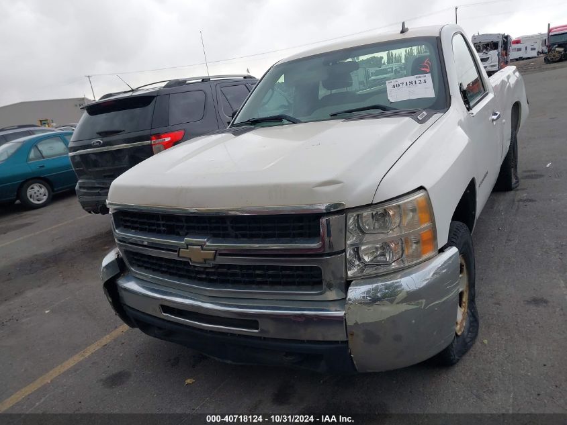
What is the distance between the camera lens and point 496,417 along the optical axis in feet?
7.33

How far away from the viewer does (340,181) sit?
6.51 feet

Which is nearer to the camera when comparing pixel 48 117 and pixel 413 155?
pixel 413 155

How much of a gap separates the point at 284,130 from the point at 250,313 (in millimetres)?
1384

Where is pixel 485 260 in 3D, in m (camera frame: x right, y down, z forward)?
(1.77, 0.42, 3.98)

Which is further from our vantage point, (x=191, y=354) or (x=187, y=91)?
(x=187, y=91)

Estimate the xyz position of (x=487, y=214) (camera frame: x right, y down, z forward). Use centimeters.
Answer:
(228, 2, 508)

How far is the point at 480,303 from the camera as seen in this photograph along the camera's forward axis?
3.30 meters

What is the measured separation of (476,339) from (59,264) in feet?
16.0

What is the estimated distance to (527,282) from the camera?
350 cm

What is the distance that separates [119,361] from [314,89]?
97.9 inches

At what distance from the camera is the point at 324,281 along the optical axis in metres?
2.07

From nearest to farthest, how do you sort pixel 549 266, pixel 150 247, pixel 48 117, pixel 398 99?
pixel 150 247
pixel 398 99
pixel 549 266
pixel 48 117

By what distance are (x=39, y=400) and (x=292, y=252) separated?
2102 millimetres

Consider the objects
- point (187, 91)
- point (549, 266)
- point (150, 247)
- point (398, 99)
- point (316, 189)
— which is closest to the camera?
point (316, 189)

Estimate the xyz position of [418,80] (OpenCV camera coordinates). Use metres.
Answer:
(0.92, -0.90, 3.10)

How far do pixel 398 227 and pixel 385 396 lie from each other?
1052 millimetres

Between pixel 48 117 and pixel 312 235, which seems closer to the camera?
pixel 312 235

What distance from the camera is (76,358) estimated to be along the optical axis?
11.1ft

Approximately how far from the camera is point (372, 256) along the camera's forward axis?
6.71 ft

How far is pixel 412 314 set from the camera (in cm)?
199

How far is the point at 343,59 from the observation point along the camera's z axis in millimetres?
3631

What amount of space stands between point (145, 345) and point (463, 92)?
9.76ft
